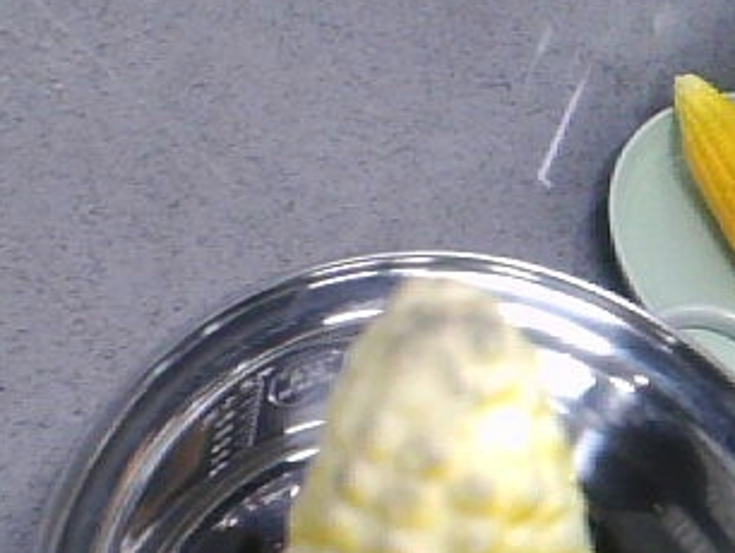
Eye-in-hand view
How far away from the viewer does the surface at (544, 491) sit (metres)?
~0.094 metres
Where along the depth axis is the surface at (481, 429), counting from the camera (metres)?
~0.093 metres
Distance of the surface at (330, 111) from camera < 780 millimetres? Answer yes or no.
Yes
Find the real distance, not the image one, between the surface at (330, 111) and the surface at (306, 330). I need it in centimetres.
~24.7 centimetres
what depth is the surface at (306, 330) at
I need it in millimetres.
~360 millimetres
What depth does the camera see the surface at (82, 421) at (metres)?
~0.471 metres
